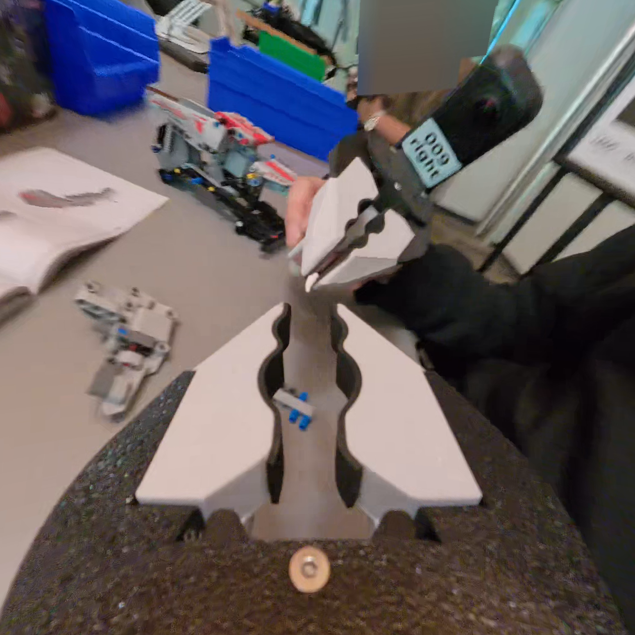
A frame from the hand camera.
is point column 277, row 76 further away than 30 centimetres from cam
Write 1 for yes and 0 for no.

1

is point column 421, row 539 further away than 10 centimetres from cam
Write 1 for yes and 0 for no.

0

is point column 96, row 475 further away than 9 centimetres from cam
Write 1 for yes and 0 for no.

0

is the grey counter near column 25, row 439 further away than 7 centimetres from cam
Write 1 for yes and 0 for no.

1

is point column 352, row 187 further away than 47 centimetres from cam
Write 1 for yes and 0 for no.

0

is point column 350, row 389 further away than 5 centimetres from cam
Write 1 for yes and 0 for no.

1

